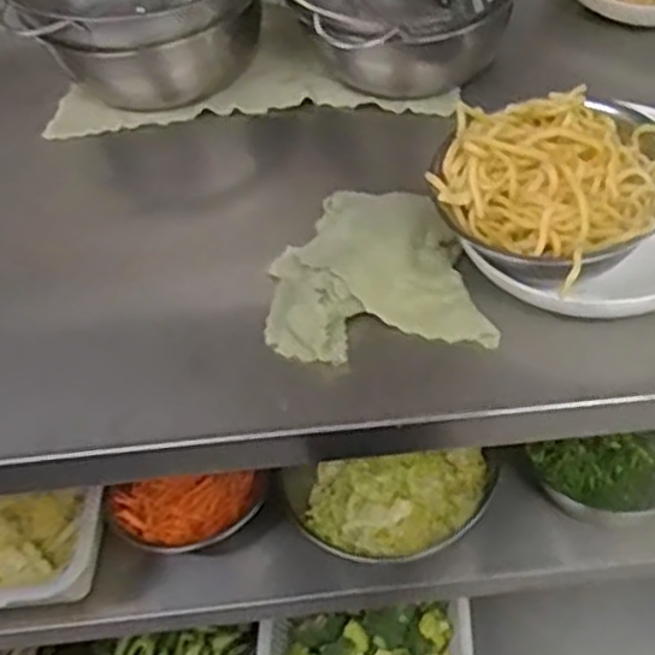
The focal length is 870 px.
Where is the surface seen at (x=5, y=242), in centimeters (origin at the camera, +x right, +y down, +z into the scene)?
(-28.2, -7.5, 84.7)

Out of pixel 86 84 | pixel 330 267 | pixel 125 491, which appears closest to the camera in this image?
pixel 330 267

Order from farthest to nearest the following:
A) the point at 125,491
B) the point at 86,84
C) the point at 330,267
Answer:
the point at 125,491 > the point at 86,84 > the point at 330,267

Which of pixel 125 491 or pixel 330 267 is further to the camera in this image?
pixel 125 491

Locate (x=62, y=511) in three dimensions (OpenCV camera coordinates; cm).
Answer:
(-27.0, 19.4, 96.6)

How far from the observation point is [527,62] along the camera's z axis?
0.85 metres

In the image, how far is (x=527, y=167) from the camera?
1.930 feet

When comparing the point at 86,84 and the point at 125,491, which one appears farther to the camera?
the point at 125,491

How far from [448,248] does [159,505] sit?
0.46 meters

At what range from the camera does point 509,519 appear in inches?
35.87

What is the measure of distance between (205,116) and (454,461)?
41.9 cm

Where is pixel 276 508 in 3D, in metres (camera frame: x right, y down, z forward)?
(-0.050, 0.198, 0.959)

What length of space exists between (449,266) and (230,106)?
0.31 metres

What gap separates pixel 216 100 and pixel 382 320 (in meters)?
0.32

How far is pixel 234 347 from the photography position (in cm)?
65.5

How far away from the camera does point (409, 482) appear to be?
906mm

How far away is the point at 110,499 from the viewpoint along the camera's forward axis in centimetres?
93.1

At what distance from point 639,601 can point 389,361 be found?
80.1 cm

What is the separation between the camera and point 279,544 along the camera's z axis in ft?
3.12

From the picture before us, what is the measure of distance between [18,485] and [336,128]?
41.7cm

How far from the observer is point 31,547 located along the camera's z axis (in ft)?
3.04

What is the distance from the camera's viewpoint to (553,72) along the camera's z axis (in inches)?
33.62
